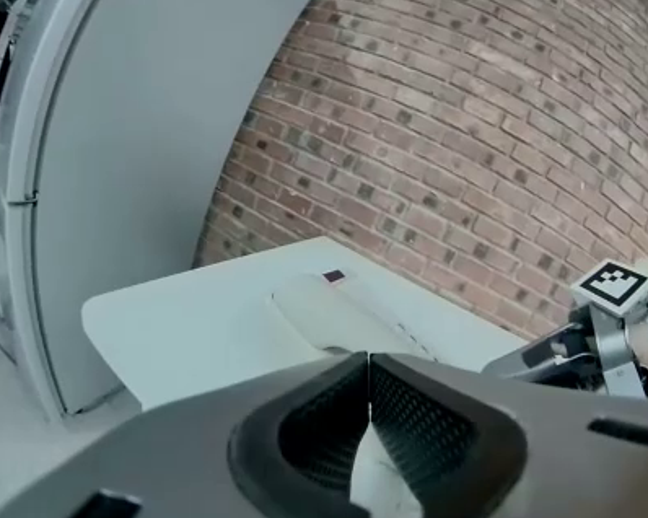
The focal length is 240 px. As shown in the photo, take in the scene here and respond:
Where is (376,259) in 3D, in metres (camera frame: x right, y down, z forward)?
(0.147, 0.003, 0.676)

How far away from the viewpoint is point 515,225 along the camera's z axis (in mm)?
534

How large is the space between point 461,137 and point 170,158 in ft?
2.415

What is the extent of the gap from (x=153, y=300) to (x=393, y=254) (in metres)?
0.567

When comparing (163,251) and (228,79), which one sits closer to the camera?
(228,79)

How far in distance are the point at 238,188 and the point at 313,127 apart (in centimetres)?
31.1

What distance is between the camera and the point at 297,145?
2.244 ft

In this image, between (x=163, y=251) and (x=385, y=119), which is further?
(x=163, y=251)

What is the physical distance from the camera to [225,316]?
252 millimetres

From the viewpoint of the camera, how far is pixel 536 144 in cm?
46.7

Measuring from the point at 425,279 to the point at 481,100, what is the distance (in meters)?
0.526

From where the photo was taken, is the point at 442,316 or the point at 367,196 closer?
the point at 442,316

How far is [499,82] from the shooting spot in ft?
1.517

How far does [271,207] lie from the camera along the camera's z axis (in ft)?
2.458

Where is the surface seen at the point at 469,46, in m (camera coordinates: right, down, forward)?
(0.392, -0.597, 0.463)

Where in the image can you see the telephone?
(336, 308)

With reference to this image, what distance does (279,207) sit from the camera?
740 mm

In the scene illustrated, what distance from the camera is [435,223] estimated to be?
1.987 ft
